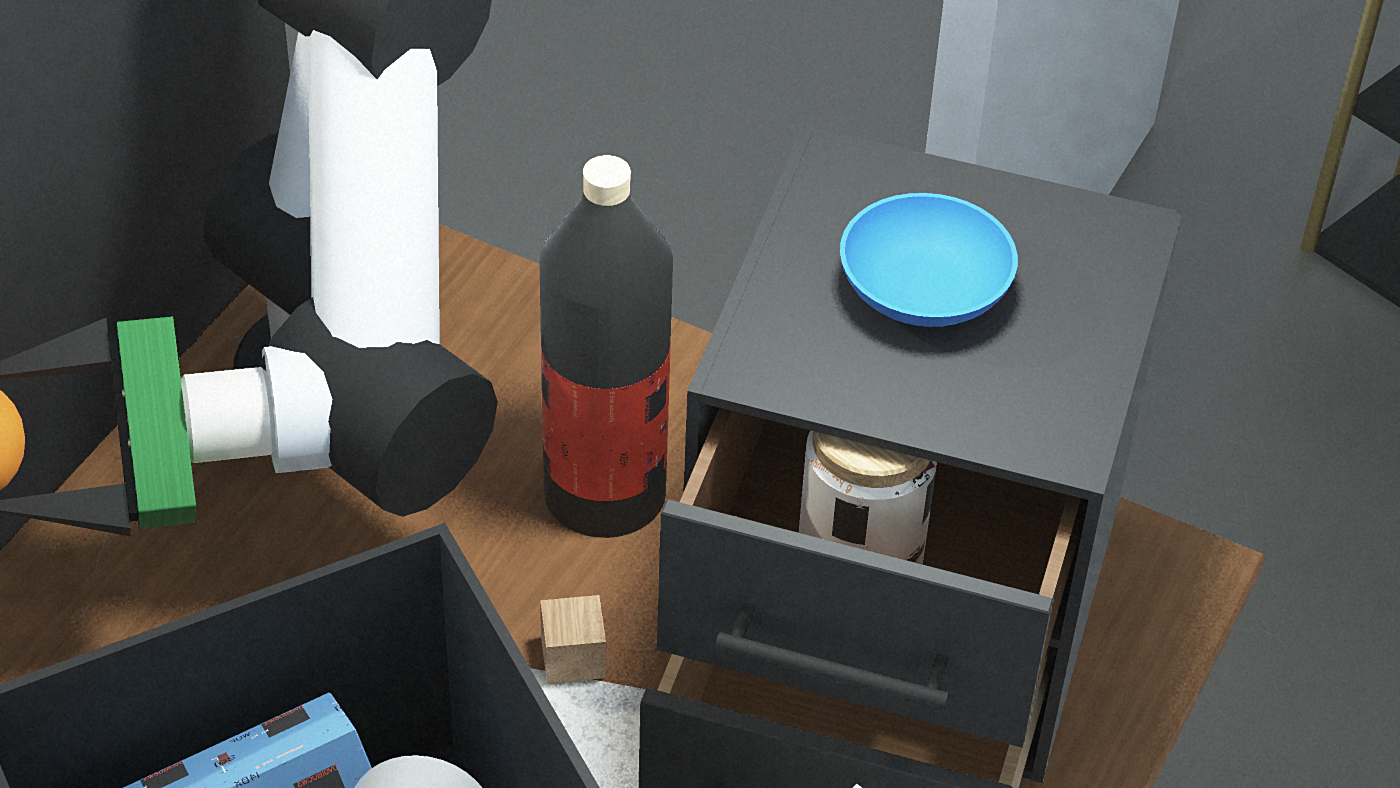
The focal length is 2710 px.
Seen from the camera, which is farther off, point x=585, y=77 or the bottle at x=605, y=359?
point x=585, y=77

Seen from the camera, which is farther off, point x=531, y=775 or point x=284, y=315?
point x=284, y=315

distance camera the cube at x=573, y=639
~1.81 meters

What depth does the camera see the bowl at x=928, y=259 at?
~1.70 meters

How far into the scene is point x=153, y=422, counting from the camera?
~1.74 meters

